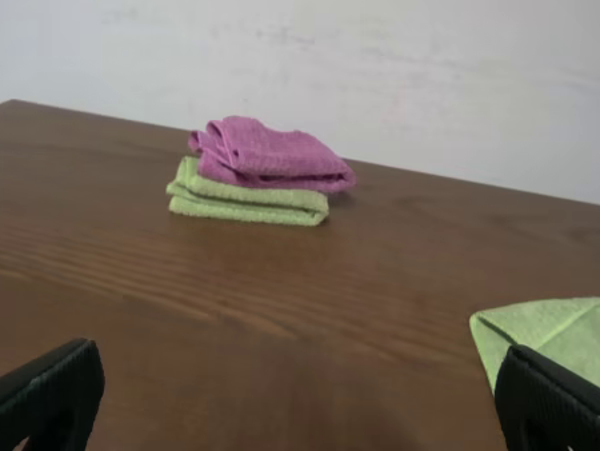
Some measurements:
### need to line the fingers up with the purple towel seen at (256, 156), which way, left or right?
Left.

### Quick check: fingertips to the cloth seen at (206, 198), along the approach axis, how far? No need to be exact.
33cm.

### Distance the end effector must still advance to come level with the purple towel? No need to be exact.
33cm.

### Before grasping the cloth seen at (206, 198), does the gripper need to go left?
Yes.

